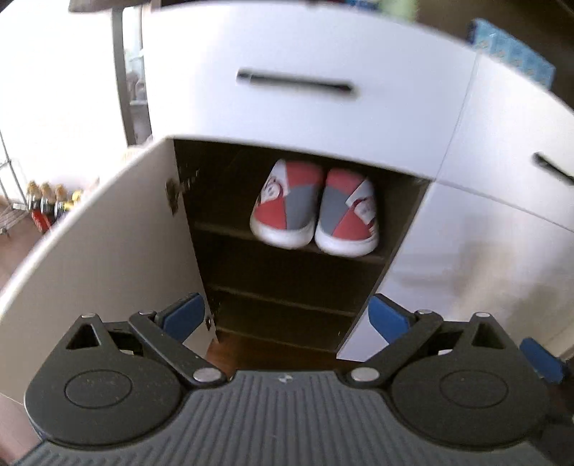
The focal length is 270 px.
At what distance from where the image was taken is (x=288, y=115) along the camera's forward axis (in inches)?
11.48

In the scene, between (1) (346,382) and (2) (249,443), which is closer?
(2) (249,443)

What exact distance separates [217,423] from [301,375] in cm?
2.6

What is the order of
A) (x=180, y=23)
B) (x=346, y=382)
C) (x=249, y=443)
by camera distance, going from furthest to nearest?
1. (x=180, y=23)
2. (x=346, y=382)
3. (x=249, y=443)

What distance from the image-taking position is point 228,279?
2.199 ft

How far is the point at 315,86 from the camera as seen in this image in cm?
26.0

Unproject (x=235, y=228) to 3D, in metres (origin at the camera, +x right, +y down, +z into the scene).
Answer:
(-0.102, -0.018, 0.512)

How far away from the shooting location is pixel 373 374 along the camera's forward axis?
0.06 m

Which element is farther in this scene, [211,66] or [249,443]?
[211,66]

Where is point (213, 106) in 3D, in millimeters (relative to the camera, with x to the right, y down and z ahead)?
(-93, -162, 294)

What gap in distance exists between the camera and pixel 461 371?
5.5 cm

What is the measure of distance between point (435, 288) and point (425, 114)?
1.102ft

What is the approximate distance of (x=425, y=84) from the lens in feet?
0.76

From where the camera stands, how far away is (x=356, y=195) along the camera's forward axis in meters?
0.47

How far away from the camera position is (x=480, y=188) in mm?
299

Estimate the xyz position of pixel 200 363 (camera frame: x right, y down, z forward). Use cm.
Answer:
(-2.5, 3.6, 6.7)

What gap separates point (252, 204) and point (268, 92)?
29.9cm

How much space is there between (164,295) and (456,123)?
493mm

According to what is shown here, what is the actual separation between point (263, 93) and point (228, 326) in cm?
69.4

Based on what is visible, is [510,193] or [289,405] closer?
[289,405]

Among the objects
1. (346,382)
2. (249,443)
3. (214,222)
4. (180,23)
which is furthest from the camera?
(214,222)

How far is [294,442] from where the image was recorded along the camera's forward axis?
41 mm

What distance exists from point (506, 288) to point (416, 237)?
286mm
